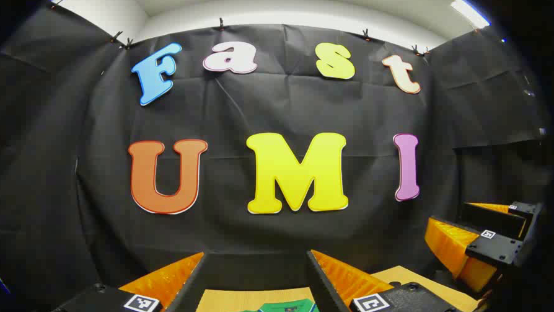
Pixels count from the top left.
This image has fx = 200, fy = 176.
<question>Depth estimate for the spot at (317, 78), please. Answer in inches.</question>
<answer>Around 29.4 in.</answer>
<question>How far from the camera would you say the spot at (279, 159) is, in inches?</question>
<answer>Somewhere near 24.9 in.</answer>
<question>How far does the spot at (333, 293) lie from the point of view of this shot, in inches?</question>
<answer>Its depth is about 3.0 in.</answer>
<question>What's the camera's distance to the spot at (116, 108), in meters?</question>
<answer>Roughly 0.606 m.</answer>
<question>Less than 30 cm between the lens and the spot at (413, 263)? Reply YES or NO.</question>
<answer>NO</answer>
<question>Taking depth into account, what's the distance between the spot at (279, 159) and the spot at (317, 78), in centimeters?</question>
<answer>42.0 cm</answer>
